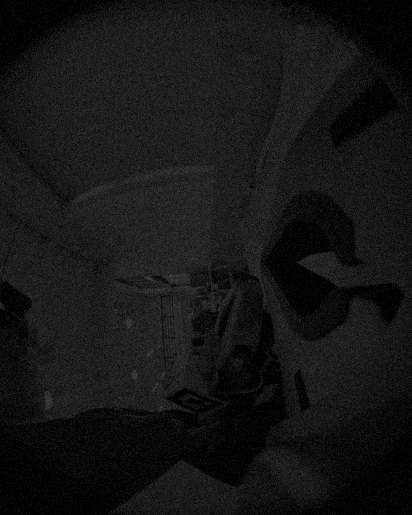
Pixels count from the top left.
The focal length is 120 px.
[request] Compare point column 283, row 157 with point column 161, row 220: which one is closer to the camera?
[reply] point column 283, row 157
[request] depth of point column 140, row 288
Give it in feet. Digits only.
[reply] 18.5
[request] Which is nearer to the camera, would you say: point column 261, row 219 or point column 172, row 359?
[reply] point column 261, row 219
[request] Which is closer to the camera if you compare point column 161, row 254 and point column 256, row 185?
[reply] point column 256, row 185
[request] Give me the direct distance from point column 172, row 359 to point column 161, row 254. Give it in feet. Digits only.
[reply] 20.2
